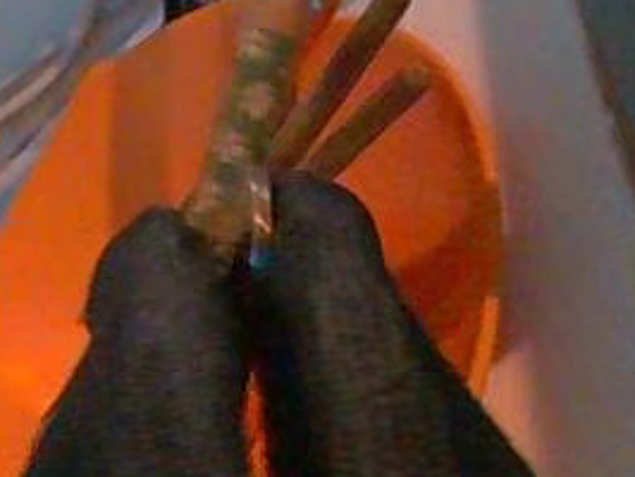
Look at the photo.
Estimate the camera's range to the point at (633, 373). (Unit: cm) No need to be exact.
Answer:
17
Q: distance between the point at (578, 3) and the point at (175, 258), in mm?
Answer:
180
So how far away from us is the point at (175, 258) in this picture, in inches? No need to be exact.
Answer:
3
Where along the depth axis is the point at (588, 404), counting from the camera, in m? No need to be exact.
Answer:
0.18
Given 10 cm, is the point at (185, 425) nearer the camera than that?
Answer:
yes
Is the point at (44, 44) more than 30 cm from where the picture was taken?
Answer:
yes
